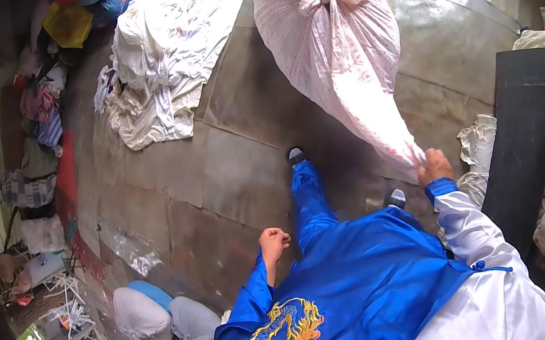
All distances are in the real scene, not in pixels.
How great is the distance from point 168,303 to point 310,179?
1.801 meters

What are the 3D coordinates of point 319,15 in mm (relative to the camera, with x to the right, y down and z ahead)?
(180, -691, 932)

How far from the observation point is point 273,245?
2.159 feet

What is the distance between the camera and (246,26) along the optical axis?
1362 millimetres

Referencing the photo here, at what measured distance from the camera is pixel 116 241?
7.127 feet

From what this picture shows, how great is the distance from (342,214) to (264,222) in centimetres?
50.6

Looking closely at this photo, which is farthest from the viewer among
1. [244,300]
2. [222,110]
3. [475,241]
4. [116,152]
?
[116,152]

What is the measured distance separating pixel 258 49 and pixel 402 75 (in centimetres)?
86.1

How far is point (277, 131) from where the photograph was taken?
4.721 feet

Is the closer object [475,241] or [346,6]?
[475,241]

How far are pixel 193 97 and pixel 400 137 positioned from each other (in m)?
1.358

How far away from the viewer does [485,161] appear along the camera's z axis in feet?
3.153

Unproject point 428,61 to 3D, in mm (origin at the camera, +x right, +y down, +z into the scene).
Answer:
(854, -632, 1090)

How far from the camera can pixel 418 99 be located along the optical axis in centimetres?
111.4

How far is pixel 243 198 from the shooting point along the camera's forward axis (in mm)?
1584

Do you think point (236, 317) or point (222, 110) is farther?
point (222, 110)

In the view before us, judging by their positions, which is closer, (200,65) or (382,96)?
(382,96)

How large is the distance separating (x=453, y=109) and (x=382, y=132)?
77.4cm

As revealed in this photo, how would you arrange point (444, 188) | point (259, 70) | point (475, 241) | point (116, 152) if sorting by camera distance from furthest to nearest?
point (116, 152) → point (259, 70) → point (444, 188) → point (475, 241)

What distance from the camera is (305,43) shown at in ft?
3.406

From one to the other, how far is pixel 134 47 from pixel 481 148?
226.5 centimetres

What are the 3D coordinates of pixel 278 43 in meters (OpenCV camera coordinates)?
(0.008, -0.631, 1.118)

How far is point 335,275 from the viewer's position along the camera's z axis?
0.305 meters
